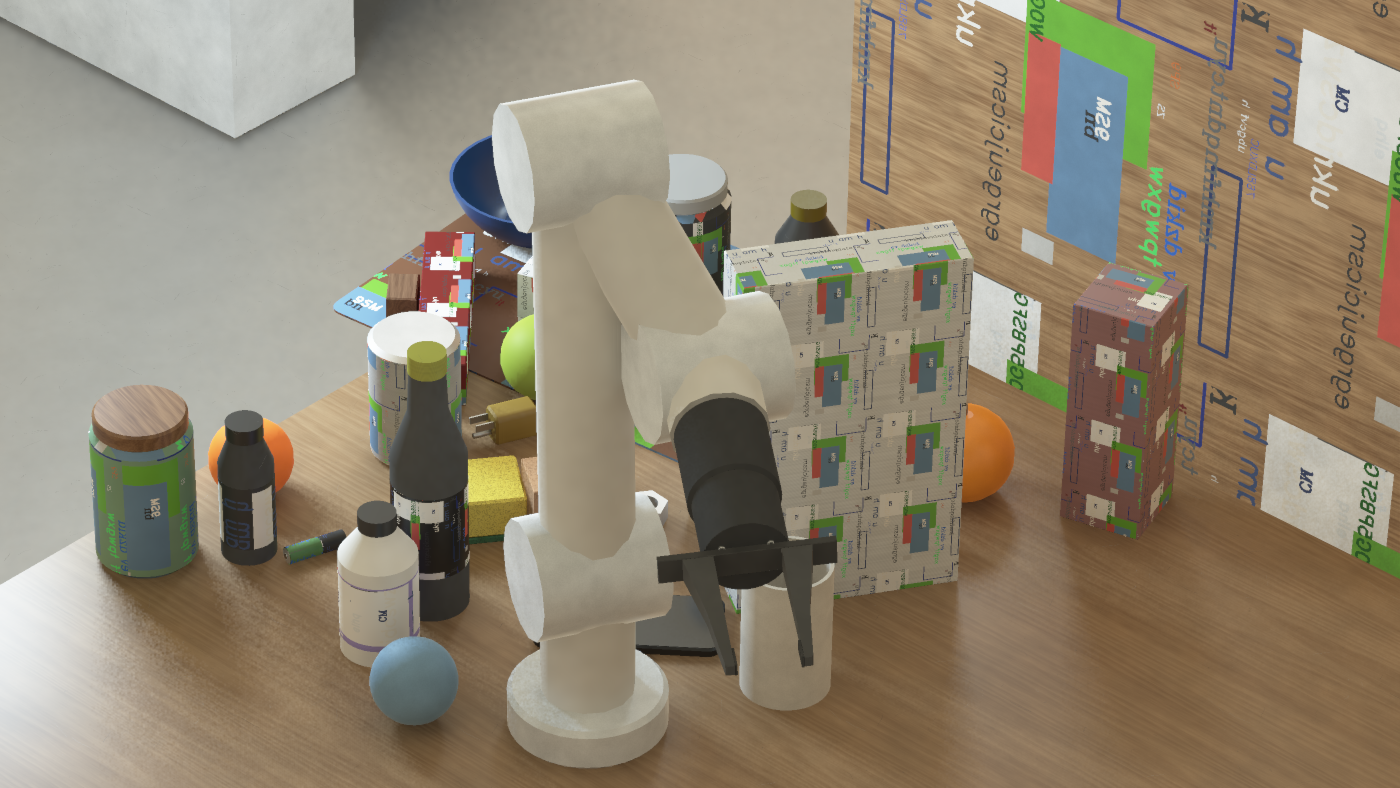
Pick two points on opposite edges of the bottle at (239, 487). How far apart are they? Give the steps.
Actual size ~ 4.3 cm
Edge pixels: (218, 489), (274, 486)
Size in the image = sqrt((274 - 218)**2 + (489 - 486)**2) = 56 px
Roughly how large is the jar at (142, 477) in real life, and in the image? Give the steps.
Actual size ~ 15.2 cm
Edge pixels: (138, 385), (148, 578)
Size in the image = sqrt((148 - 138)**2 + (578 - 385)**2) = 193 px
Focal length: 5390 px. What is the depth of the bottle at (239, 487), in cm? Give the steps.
Depth = focal length * actual size / size in the image = 5390 * 4.3 / 56 = 413.9 cm
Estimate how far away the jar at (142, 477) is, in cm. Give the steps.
Depth = focal length * actual size / size in the image = 5390 * 15.2 / 193 = 424.5 cm
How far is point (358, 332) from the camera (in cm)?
565.0
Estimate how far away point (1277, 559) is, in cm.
424.4
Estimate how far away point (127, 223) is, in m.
5.818
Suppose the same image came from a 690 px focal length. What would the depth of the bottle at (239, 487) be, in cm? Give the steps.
Depth = focal length * actual size / size in the image = 690 * 4.3 / 56 = 53.0 cm
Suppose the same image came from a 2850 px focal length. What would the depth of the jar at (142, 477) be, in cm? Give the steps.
Depth = focal length * actual size / size in the image = 2850 * 15.2 / 193 = 224.5 cm
